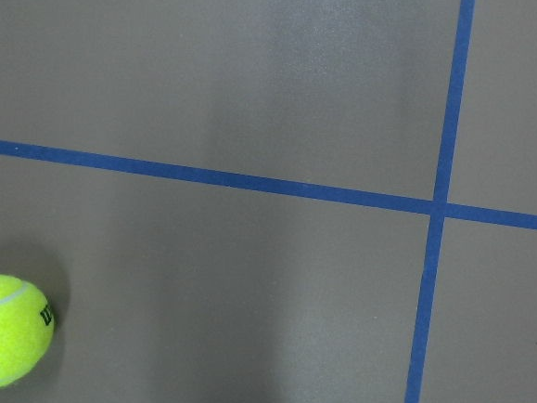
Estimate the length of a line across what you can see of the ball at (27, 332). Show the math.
Physical span ≈ 5.4 cm
Edges: (27, 282), (27, 372)
Span in pixels = 372 − 282 = 90 px
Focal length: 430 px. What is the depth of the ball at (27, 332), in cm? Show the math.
Distance = focal length × physical span / span in pixels = 430 × 5.4 / 90 = 25.8 cm
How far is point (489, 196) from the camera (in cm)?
30.8
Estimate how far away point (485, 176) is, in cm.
30.8
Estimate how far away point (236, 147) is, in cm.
30.9
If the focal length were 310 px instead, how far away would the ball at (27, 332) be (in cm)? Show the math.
Distance = focal length × physical span / span in pixels = 310 × 5.4 / 90 = 18.6 cm
